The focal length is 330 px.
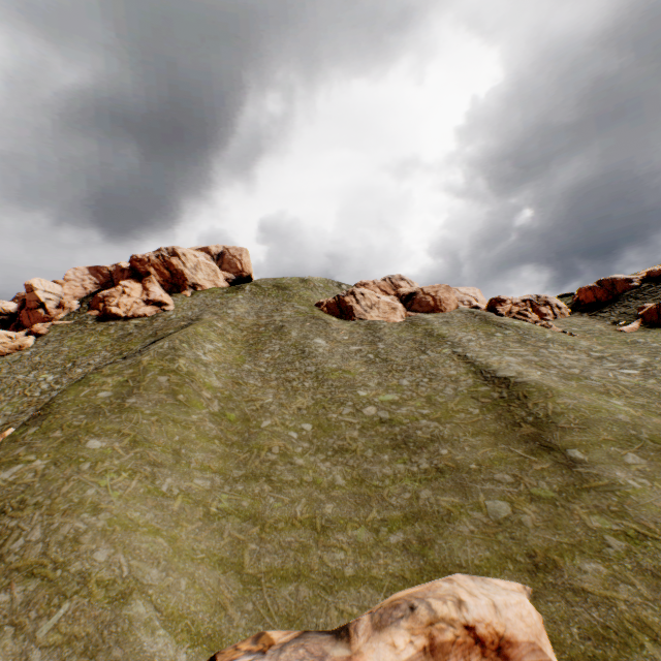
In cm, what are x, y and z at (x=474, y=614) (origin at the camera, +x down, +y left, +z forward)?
(938, -477, 1094)

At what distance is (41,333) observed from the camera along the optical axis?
2132 inches

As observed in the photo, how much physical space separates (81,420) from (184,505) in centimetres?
1171

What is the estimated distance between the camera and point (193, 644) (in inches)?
466

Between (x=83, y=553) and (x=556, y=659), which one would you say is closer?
(x=556, y=659)

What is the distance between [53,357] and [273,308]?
33484 mm

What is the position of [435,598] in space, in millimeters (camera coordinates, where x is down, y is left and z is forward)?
(9148, -3578, 11281)

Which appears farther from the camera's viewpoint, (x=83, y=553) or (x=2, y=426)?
(x=2, y=426)

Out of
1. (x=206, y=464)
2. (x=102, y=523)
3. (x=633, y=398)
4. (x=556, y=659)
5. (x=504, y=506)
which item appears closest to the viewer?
(x=556, y=659)

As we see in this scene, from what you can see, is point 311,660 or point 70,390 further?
point 70,390

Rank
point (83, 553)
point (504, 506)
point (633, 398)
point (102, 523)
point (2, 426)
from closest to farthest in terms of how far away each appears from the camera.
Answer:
point (83, 553) → point (102, 523) → point (504, 506) → point (633, 398) → point (2, 426)

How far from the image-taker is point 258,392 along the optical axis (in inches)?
1296

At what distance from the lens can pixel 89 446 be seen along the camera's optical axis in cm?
2089

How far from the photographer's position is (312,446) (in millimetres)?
24984

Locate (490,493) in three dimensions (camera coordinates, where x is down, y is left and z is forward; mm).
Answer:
(8975, -8804, 18234)

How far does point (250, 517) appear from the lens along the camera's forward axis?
719 inches

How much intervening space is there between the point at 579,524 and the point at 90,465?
25.8m

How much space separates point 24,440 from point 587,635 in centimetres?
3159

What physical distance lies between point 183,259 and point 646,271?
3310 inches

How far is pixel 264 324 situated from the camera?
53.3 m

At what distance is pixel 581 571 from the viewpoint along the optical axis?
13312mm

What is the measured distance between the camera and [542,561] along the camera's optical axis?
46.2 feet

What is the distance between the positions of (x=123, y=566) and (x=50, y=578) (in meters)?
2.44
